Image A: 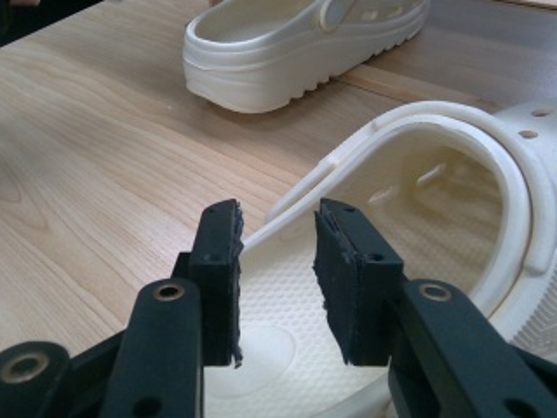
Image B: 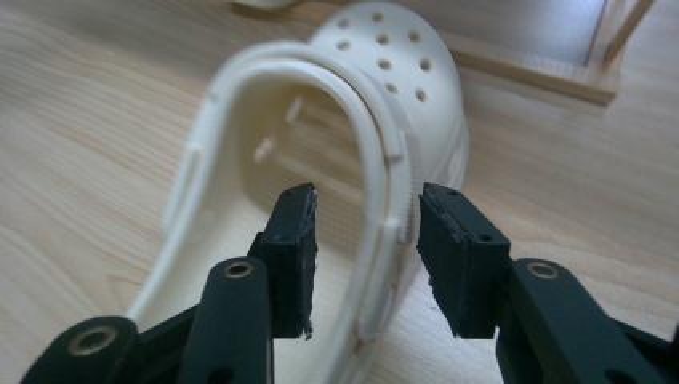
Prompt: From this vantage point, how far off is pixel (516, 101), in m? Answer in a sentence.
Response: The estimated depth of pixel (516, 101) from the camera is 0.236 meters.

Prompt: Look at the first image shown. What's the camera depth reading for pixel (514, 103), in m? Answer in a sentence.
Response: Pixel (514, 103) is at a depth of 0.294 meters.

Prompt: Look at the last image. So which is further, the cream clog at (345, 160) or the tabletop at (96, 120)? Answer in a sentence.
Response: Depth comparison of the cream clog at (345, 160) and the tabletop at (96, 120): the farther is the tabletop.

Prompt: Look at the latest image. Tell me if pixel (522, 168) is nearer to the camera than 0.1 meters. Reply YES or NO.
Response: NO

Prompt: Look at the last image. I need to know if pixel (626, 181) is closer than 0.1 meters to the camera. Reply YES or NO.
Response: NO

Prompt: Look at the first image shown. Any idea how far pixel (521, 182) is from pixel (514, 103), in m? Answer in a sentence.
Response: Taking depth into account, pixel (521, 182) and pixel (514, 103) are 0.219 meters apart.

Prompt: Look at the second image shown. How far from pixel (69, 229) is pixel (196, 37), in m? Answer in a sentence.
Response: The actual distance between pixel (196, 37) and pixel (69, 229) is close to 0.191 meters.

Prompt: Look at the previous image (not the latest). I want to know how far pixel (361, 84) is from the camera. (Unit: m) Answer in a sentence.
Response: The camera sees pixel (361, 84) at a depth of 0.322 meters.

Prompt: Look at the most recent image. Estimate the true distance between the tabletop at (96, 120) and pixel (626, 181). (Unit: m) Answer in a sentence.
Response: Taking depth into account, the tabletop at (96, 120) and pixel (626, 181) are 0.353 meters apart.

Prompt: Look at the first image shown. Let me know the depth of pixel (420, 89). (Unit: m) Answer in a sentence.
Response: Measured from the camera, pixel (420, 89) is 0.309 meters away.

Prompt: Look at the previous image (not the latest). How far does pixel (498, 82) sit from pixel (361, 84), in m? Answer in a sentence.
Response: The estimated distance from pixel (498, 82) to pixel (361, 84) is 0.105 meters.

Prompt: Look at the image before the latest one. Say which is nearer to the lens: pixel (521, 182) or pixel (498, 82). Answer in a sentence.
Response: From the camera's viewpoint, the closer of pixel (521, 182) and pixel (498, 82) is pixel (521, 182).

